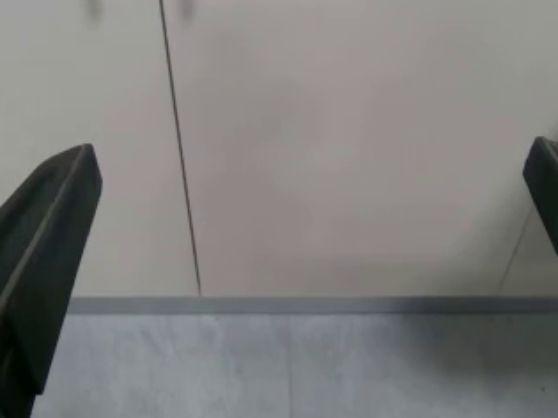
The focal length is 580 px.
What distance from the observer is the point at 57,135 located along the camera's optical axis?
0.588 m

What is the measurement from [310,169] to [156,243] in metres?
0.219

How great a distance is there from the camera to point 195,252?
73.1cm

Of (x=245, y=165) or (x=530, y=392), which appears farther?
(x=530, y=392)

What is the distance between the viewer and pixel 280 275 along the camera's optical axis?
768mm

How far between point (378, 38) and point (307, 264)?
1.081 feet

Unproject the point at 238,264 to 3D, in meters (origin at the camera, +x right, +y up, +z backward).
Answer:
(-0.054, -0.071, -0.750)

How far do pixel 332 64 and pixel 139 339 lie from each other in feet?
1.752

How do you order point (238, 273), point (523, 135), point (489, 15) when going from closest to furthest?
point (489, 15)
point (523, 135)
point (238, 273)

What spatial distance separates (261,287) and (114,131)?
30.6 cm

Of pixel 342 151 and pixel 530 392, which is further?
pixel 530 392

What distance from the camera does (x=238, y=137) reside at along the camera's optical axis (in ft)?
1.964

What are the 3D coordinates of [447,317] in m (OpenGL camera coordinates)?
(0.258, -0.167, -0.905)

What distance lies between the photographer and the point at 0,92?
549mm

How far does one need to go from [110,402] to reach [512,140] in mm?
612

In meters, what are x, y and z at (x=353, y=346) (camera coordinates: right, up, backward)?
(0.109, -0.203, -0.874)

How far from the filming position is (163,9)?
0.494 metres

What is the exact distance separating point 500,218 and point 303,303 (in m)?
0.322

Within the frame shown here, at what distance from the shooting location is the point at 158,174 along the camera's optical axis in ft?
2.073

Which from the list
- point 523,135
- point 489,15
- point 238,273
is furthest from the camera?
point 238,273

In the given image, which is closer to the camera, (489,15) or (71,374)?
(489,15)

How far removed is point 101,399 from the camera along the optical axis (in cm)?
80.1

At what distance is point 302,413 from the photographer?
81.1 centimetres
